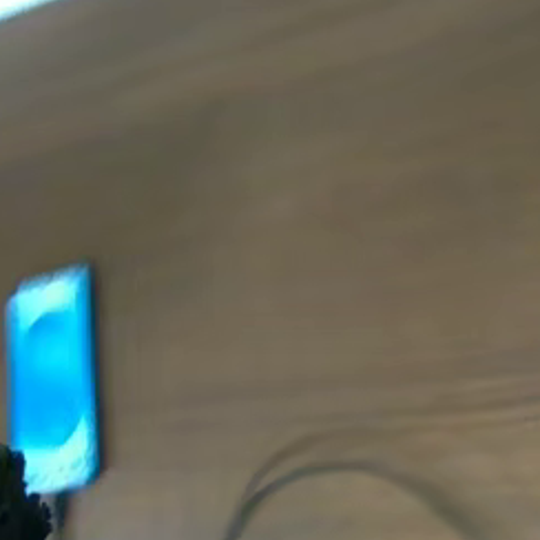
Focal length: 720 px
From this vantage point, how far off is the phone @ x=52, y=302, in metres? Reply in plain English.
0.558 m from the camera.
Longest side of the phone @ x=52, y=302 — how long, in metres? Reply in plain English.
That's around 0.164 m.
